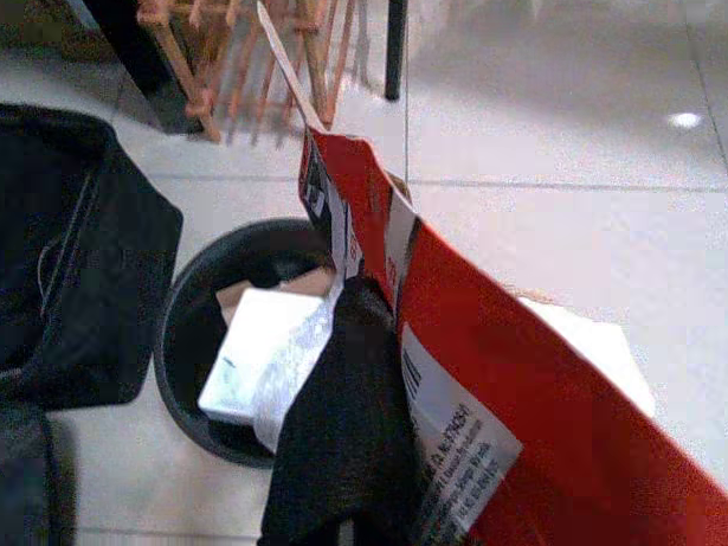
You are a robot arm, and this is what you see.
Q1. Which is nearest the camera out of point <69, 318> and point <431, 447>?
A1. point <431, 447>

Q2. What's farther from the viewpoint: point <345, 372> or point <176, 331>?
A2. point <176, 331>

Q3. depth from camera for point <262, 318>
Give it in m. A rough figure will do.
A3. approx. 0.50 metres

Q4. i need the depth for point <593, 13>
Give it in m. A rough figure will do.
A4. approx. 0.87 metres

